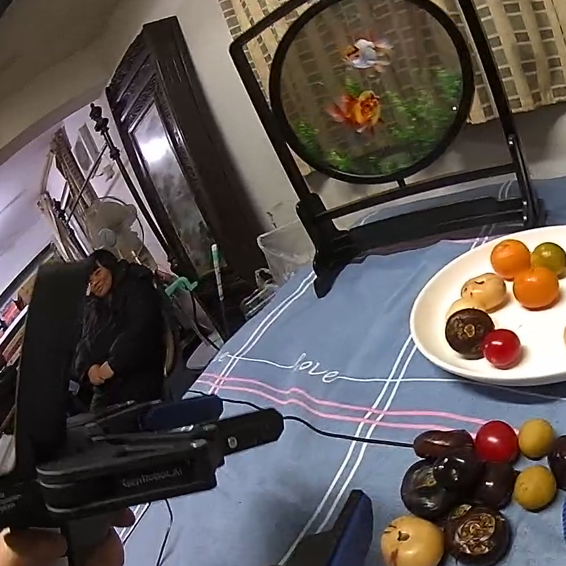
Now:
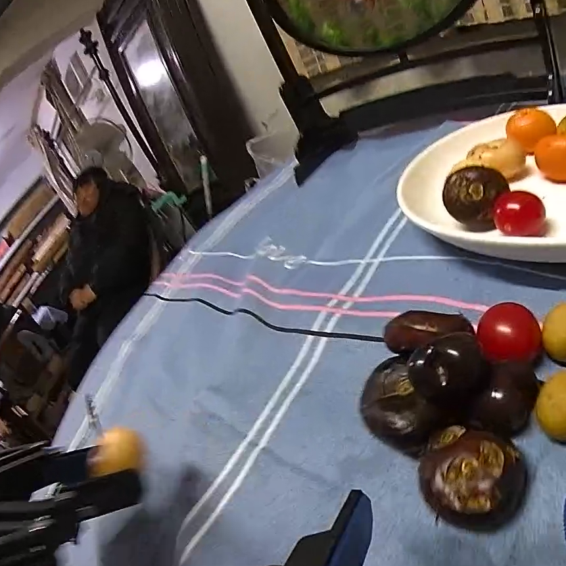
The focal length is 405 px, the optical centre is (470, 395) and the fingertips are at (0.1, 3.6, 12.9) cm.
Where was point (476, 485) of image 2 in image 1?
[479, 539]
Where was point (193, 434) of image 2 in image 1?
[263, 515]
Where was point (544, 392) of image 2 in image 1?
[519, 480]
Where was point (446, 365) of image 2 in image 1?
[457, 467]
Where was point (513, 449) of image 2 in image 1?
[501, 517]
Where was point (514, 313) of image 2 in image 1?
[499, 428]
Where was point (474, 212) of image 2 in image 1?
[469, 346]
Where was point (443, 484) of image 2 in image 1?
[459, 539]
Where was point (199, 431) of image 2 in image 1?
[269, 512]
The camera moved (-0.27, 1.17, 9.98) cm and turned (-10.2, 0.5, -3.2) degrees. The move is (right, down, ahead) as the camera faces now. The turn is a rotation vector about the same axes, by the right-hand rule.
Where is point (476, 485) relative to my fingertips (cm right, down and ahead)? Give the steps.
In image 1: (479, 539)
Lens distortion: too large to triangulate
Depth by eye ≈ 14.2 cm
Right of the camera = (x - centre x) · depth / focal length = (476 - 470) · 14.2 / 405 = 0.2 cm
Down from the camera = (y - centre y) · depth / focal length = (485 - 395) · 14.2 / 405 = 3.2 cm
From the fingertips = (right, down, depth) - fingertips = (0.2, 3.2, 14.2) - (0.1, 3.6, 12.9) = (0.1, -0.4, 1.3) cm
Would the fingertips close on that exact spot? maybe
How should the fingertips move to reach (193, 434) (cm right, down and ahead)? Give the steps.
In image 1: (263, 515)
Lens distortion: too large to triangulate
Depth by eye ≈ 22.6 cm
Right of the camera ≈ -18.7 cm
Down from the camera ≈ 2.6 cm
From the fingertips = (right, down, depth) - fingertips = (-18.7, 2.6, 22.6) - (0.1, 3.6, 12.9) = (-18.8, -1.0, 9.7) cm
Would the fingertips close on that exact spot? no
